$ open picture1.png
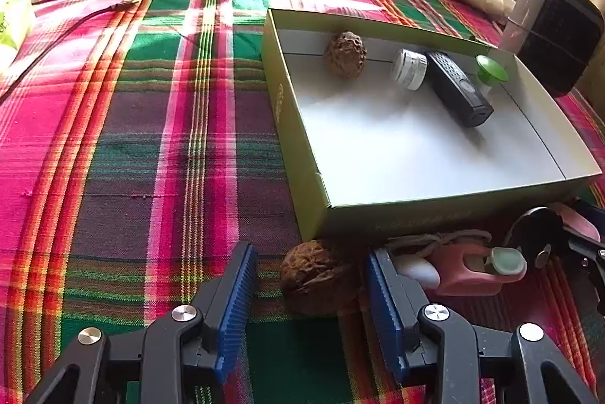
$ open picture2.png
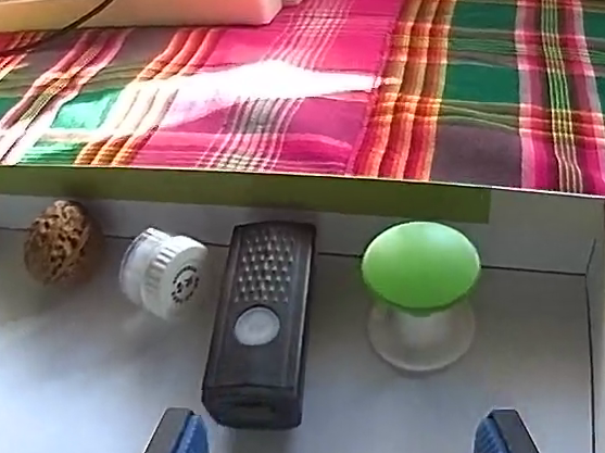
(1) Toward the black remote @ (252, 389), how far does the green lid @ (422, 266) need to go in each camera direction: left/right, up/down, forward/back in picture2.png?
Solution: left by 4.5 centimeters; down by 3.2 centimeters; back by 1.1 centimeters
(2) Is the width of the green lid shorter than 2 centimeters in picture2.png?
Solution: no
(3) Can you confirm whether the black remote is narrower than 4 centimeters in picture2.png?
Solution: yes
